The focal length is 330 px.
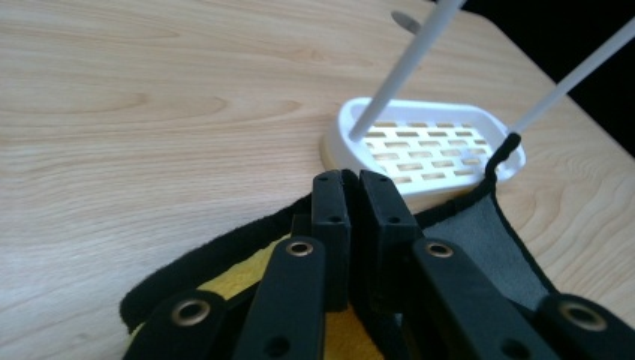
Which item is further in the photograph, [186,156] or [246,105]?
[246,105]

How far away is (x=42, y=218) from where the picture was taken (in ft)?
0.399

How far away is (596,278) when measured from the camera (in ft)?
0.768

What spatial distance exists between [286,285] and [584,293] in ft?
0.827

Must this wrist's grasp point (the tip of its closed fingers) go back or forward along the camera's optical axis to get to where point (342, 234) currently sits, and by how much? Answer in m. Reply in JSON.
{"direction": "back", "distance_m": 0.035}

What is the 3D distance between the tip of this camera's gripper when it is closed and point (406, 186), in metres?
0.087

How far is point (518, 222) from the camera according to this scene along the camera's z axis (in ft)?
0.778

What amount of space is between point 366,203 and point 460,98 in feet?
0.930

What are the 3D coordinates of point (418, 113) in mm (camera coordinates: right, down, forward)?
(72, -48, 234)

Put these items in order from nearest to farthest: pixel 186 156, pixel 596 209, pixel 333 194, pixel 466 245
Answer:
pixel 333 194
pixel 186 156
pixel 466 245
pixel 596 209

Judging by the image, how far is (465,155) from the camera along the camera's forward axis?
24.0 centimetres

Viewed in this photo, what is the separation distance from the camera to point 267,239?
0.472ft

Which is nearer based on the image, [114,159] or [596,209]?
[114,159]

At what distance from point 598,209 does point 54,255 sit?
39.8cm

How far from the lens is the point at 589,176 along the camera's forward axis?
1.092ft

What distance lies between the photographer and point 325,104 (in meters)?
0.232

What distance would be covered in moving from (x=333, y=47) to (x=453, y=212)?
175 mm

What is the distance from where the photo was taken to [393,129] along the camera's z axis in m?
0.222

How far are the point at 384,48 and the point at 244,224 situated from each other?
0.252 m

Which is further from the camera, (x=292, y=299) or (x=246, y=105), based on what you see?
(x=246, y=105)

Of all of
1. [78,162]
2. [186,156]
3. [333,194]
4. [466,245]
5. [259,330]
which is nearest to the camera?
[259,330]

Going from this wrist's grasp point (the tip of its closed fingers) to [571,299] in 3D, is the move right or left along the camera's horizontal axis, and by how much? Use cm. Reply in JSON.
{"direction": "right", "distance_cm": 3.6}

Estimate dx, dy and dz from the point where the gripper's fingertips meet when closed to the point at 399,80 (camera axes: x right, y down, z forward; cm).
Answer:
(2.6, -5.2, 3.0)

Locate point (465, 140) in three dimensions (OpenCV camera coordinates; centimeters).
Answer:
(11.5, -3.1, 25.3)

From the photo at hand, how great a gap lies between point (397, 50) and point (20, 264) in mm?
334

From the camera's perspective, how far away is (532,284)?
0.201 m

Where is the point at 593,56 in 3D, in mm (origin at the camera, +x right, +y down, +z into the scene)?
(175, -79, 205)
